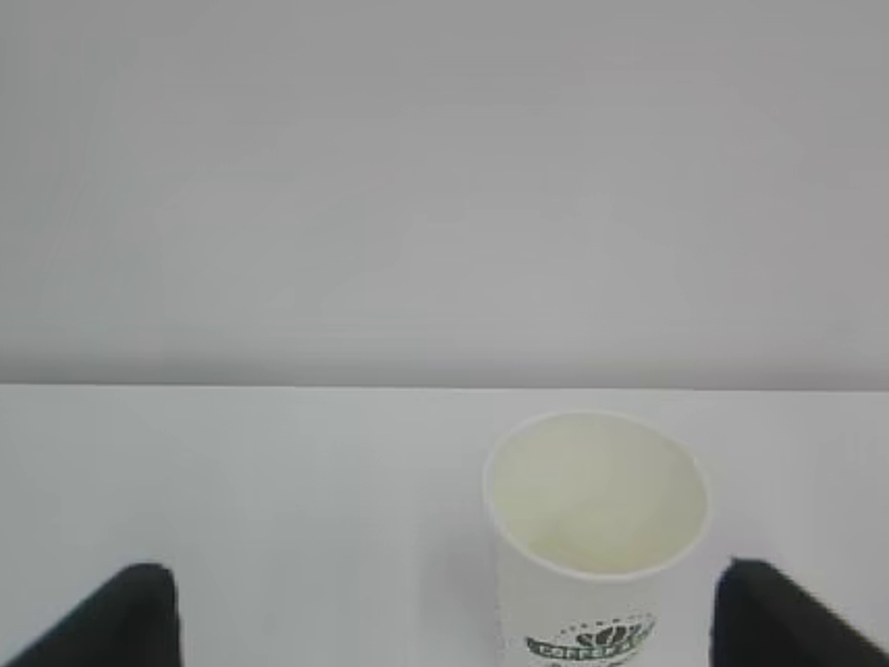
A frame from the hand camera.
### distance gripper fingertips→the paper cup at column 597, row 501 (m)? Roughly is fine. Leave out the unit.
0.34

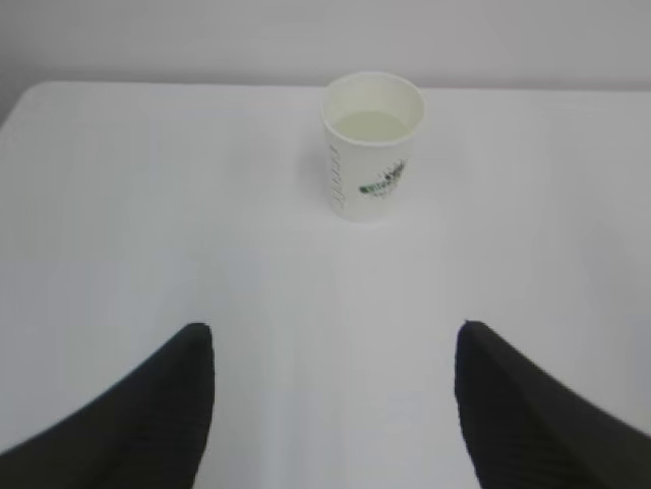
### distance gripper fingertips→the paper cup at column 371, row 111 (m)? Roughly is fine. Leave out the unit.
0.35

